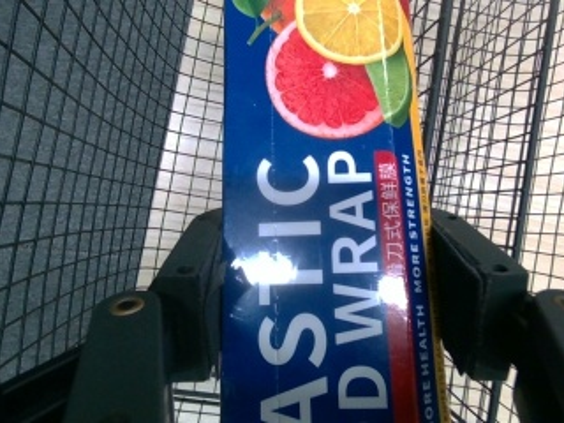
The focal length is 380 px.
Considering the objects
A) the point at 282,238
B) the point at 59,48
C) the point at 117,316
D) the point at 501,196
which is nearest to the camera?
the point at 117,316

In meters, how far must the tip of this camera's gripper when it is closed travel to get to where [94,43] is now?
0.11

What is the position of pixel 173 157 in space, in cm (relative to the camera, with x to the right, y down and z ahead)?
(-8.0, -4.0, 28.3)

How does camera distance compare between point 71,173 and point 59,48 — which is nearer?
point 59,48

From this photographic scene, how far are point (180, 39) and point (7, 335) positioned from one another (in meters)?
0.21

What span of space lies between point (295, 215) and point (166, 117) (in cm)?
21.2

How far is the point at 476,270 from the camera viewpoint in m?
0.07

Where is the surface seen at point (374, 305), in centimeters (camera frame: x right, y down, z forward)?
(2.0, 2.0, 8.1)

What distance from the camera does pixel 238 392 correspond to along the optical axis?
80mm

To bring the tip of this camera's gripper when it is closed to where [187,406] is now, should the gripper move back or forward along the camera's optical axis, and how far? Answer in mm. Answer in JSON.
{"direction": "forward", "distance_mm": 165}

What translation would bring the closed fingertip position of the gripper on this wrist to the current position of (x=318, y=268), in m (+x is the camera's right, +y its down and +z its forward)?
(-0.003, 0.006, -0.030)

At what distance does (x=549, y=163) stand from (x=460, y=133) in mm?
84

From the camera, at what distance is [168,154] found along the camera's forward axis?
28.2 cm

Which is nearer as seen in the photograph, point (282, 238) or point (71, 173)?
point (282, 238)

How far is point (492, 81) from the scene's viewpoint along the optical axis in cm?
30.9

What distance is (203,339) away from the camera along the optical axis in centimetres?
7.3

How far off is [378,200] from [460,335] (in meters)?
0.03

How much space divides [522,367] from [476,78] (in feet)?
0.98

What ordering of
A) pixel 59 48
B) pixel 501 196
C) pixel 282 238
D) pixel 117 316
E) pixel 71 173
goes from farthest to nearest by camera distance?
pixel 501 196 → pixel 71 173 → pixel 59 48 → pixel 282 238 → pixel 117 316

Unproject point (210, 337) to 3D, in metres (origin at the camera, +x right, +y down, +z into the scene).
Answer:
(-0.014, 0.025, 0.075)

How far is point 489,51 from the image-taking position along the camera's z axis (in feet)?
1.01

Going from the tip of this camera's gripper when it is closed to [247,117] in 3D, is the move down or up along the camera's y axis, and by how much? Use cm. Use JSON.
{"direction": "up", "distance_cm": 2.8}

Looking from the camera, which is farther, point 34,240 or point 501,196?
point 501,196

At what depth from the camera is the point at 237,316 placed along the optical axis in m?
0.08

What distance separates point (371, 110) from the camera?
88 mm

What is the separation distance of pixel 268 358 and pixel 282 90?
6.0cm

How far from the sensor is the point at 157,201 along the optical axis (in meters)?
0.28
